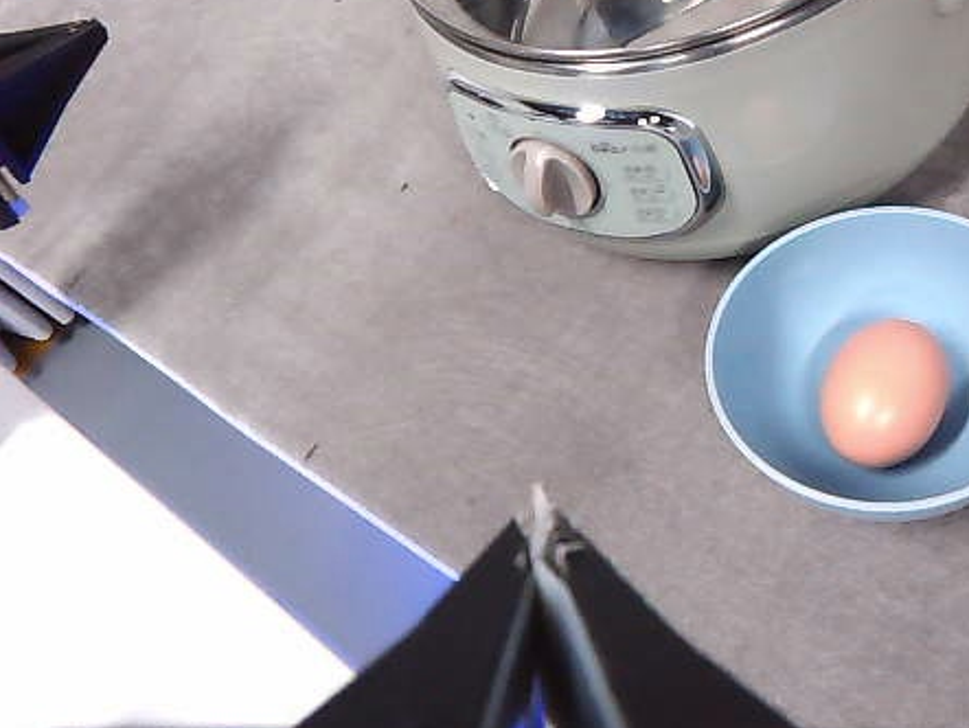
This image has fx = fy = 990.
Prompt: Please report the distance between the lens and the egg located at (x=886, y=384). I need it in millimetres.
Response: About 351 mm.

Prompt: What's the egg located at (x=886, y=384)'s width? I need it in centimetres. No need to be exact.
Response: About 4 cm.

